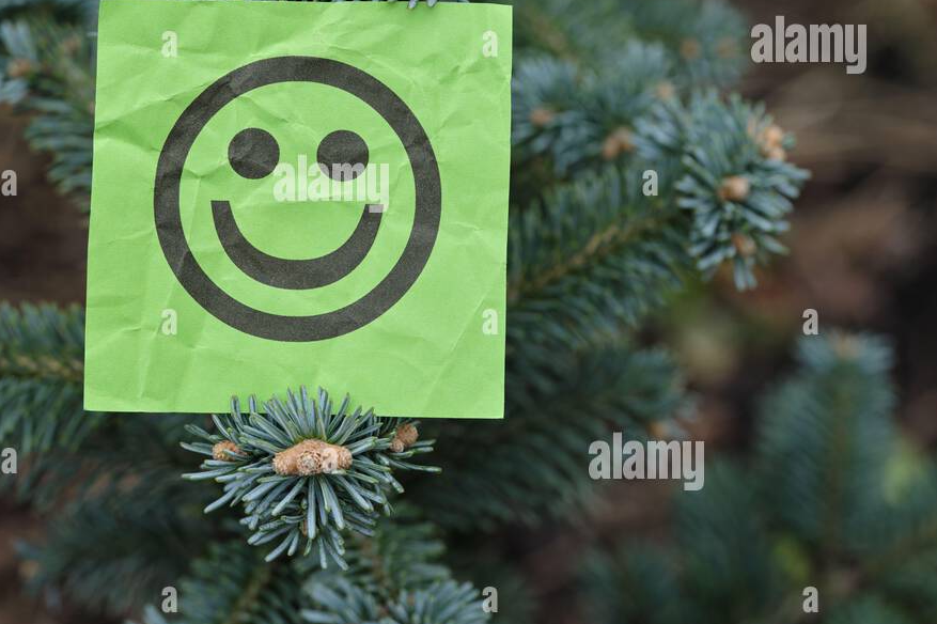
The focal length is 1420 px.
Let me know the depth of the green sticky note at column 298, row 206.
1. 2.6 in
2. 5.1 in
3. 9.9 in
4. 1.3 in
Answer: 3
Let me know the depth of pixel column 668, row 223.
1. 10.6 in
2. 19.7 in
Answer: 1
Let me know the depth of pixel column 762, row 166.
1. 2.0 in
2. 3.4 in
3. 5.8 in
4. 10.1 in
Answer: 4
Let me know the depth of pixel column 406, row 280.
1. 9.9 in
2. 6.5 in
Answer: 1
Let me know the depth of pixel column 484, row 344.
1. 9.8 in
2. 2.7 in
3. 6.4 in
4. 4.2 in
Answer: 1
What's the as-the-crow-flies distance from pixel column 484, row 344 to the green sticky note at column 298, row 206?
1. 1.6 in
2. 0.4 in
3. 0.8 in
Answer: 1
